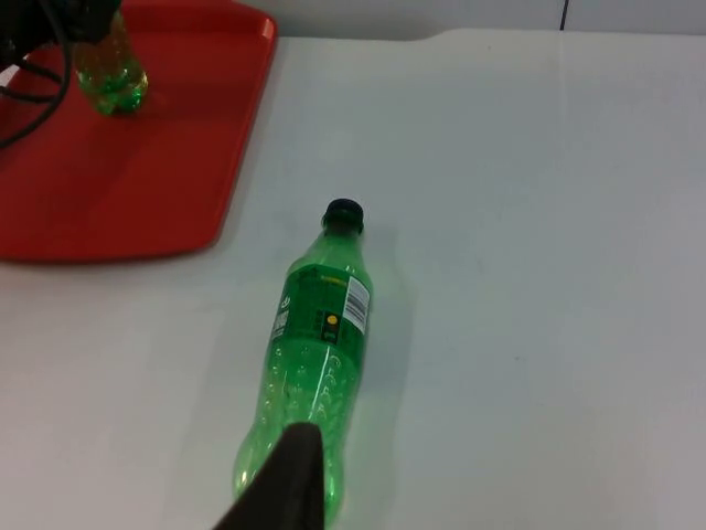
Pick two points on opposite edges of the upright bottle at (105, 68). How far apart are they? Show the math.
Real size ≈ 5.8 cm
Opposite edges: (77, 80), (136, 56)
Size in pixels = √((136 - 77)² + (80 - 56)²) = 64 px
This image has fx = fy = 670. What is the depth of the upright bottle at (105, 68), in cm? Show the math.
Depth = focal length · real size / size in pixels = 670 · 5.8 / 64 = 60.7 cm
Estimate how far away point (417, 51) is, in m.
0.71
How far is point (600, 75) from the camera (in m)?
0.66
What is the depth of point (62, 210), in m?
0.57
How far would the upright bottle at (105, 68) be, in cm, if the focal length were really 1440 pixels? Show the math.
Depth = focal length · real size / size in pixels = 1440 · 5.8 / 64 = 130.5 cm
